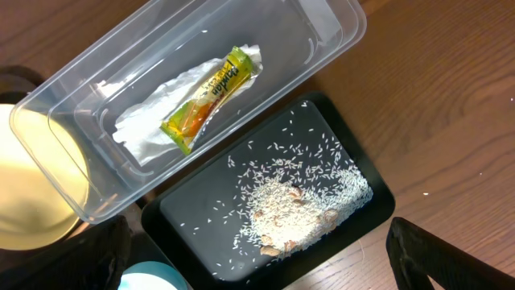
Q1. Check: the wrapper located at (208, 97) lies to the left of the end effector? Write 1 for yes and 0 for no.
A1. 1

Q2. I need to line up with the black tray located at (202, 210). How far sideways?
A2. From here, 2.9 inches to the left.

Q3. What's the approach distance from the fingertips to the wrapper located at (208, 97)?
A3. 8.8 inches forward.

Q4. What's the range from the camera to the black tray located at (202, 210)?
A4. Somewhere near 13.9 inches.

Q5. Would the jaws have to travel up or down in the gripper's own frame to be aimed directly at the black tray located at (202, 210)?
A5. It's down in the gripper's frame.

